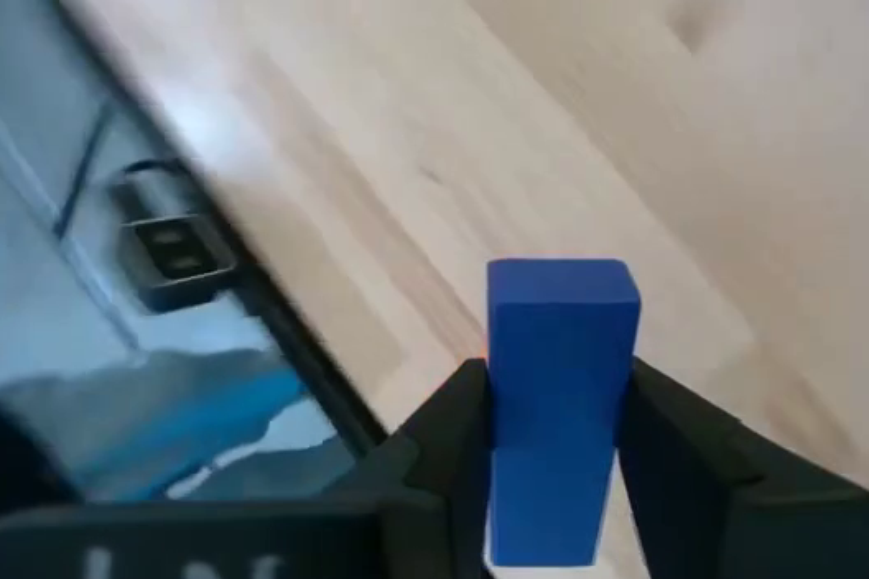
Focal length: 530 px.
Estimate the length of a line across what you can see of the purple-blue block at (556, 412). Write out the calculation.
Real span ≈ 2.2 cm
Opposite edges: (494, 412), (619, 412)
Apparent span = 619 - 494 = 125 px
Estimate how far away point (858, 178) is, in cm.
16.8
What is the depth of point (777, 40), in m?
0.172
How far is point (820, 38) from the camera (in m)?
0.166
